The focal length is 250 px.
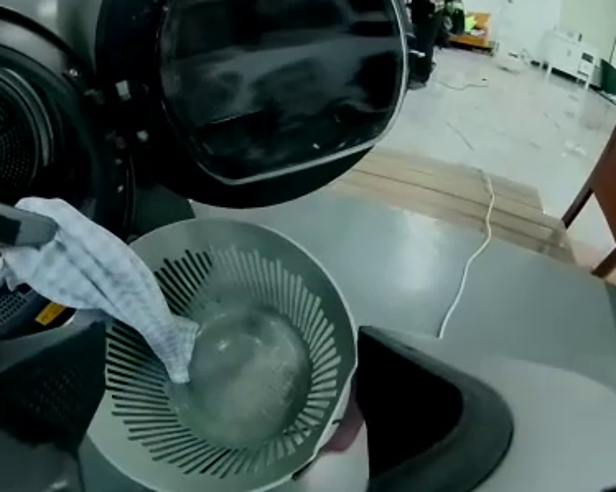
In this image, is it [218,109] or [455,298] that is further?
[455,298]

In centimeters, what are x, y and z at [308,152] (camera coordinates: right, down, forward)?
(0.5, -13.1, 33.9)

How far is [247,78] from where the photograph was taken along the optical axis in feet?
0.78

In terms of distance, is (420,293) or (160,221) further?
(420,293)

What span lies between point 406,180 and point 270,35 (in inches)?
36.30

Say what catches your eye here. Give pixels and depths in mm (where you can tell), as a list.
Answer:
- round slotted basket (144, 417): 282 mm
- checked cloth (91, 273)

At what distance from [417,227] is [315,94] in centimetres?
53.8

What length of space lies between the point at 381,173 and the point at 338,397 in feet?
3.14

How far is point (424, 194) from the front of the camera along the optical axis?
3.167 ft

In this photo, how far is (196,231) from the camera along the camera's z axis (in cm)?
35.0

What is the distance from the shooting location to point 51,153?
1.306 feet

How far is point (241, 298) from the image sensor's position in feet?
1.70

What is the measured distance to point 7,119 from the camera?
0.867 feet

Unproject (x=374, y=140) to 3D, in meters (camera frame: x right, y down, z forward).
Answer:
(0.108, -0.157, 0.371)

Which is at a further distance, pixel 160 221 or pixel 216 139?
pixel 160 221

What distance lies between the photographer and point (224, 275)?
450mm

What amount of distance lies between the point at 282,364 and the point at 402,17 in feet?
2.07

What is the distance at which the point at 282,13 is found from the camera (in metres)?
0.21
